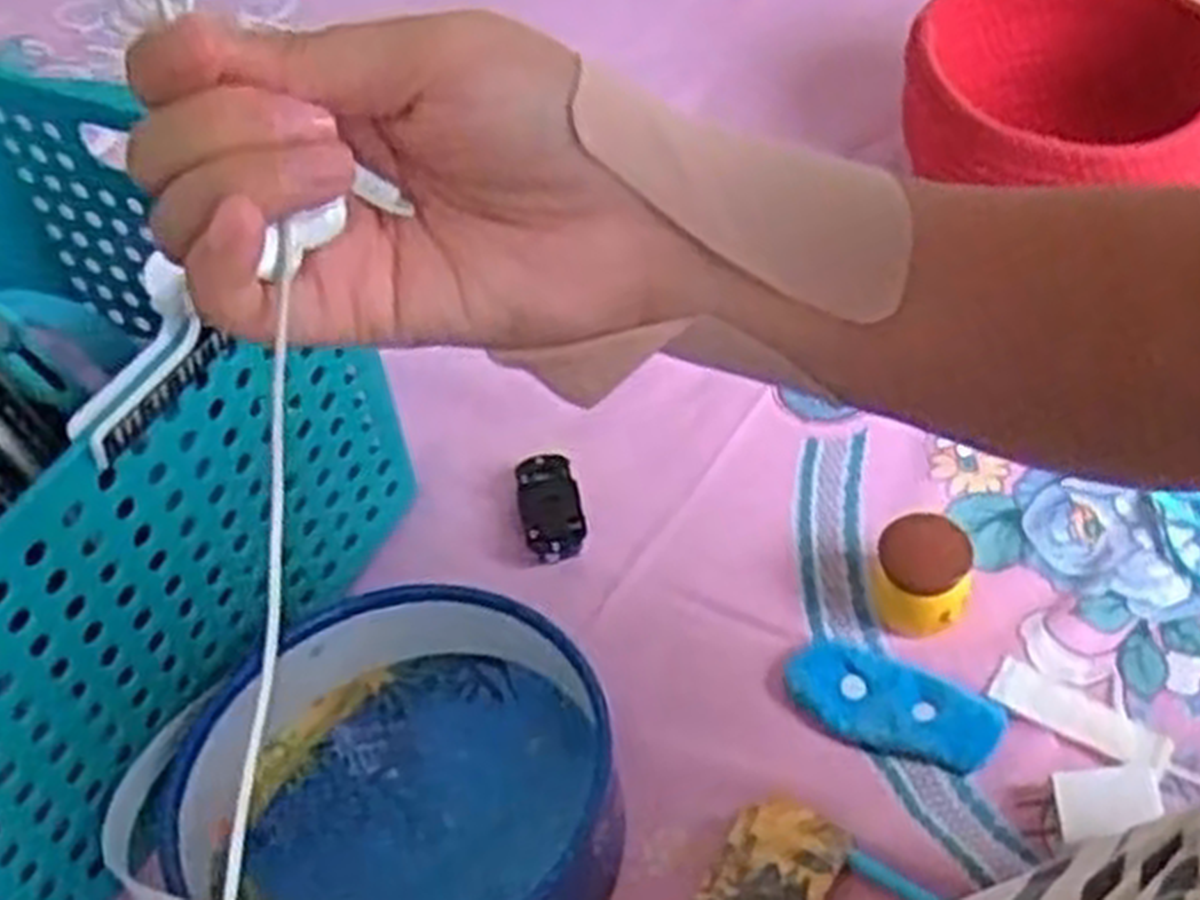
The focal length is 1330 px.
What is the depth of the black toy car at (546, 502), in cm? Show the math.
Edges: (537, 455), (562, 560)
Physical span: about 5.8 cm
Apparent span = sqrt((562 - 537)^2 + (560 - 455)^2) = 108 px
Distance = focal length * physical span / apparent span = 1330 * 5.8 / 108 = 71.4 cm
